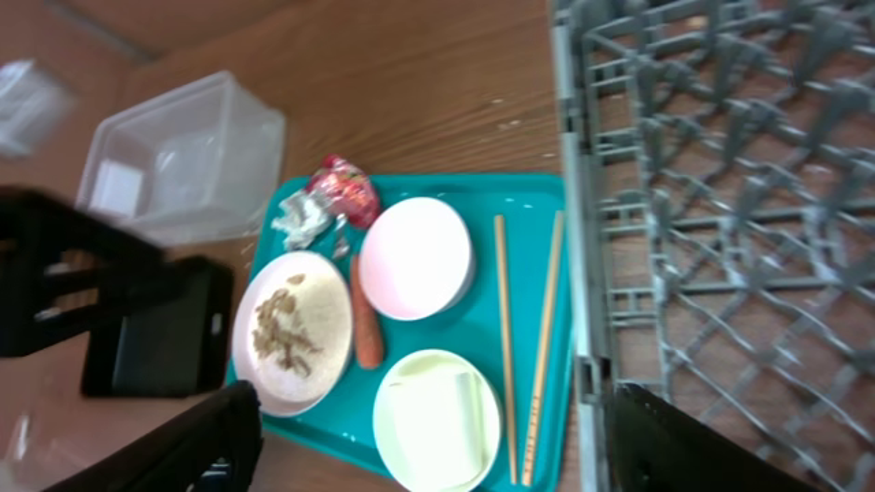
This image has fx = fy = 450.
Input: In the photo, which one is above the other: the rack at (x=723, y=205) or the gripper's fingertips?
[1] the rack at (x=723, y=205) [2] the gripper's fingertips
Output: 1
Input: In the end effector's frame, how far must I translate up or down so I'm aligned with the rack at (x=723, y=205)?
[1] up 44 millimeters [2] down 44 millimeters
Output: 2
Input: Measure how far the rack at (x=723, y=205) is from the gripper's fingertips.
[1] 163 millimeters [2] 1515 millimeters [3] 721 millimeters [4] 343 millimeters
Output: 4
